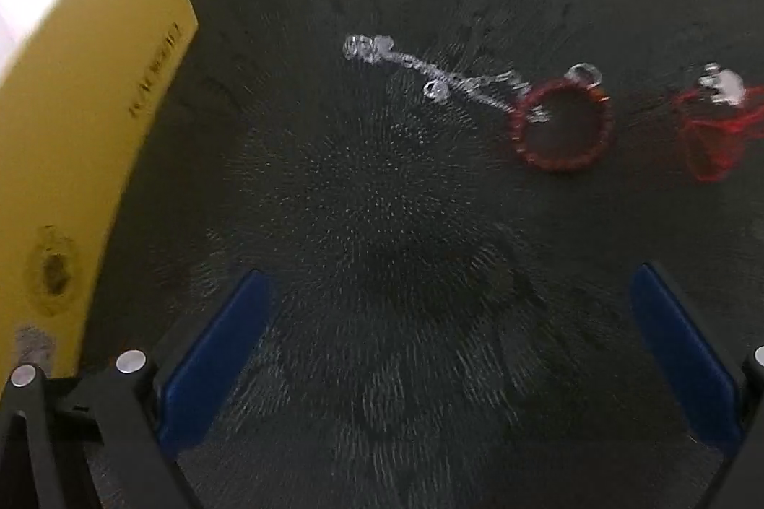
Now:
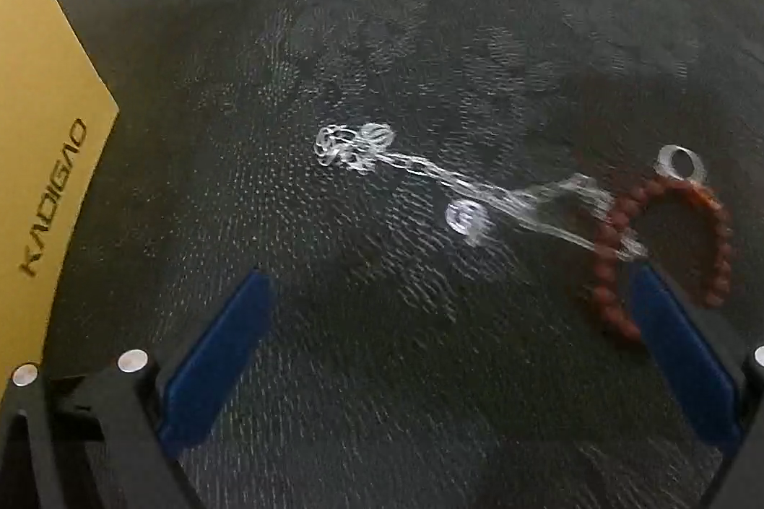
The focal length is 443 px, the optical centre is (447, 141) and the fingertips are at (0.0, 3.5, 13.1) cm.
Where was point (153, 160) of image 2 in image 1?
[225, 56]
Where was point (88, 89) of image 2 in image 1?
[181, 4]
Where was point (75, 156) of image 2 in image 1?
[170, 47]
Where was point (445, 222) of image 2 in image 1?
[422, 92]
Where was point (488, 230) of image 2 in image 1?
[448, 97]
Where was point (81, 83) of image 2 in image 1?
[177, 0]
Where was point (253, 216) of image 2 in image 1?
[300, 88]
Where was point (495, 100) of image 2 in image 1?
[461, 29]
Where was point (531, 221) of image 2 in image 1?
[475, 94]
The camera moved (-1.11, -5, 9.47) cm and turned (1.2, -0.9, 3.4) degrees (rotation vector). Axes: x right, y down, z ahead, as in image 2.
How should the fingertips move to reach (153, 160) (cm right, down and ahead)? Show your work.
Match in image 1: (225, 56)
Lens distortion: too large to triangulate
Depth by eye ≈ 16.5 cm
Right of the camera ≈ -13.1 cm
Down from the camera ≈ 0.9 cm
Offset = (right, down, depth) - fingertips = (-13.1, 0.9, 16.5) - (0.0, 3.5, 13.1) = (-13.1, -2.6, 3.4) cm
Between the fingers? no
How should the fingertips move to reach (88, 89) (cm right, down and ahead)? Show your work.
Match in image 1: (181, 4)
Lens distortion: too large to triangulate
Depth by eye ≈ 15.2 cm
Right of the camera ≈ -16.4 cm
Down from the camera ≈ -2.4 cm
Offset = (right, down, depth) - fingertips = (-16.4, -2.4, 15.2) - (0.0, 3.5, 13.1) = (-16.4, -5.9, 2.1) cm
Between the fingers? no
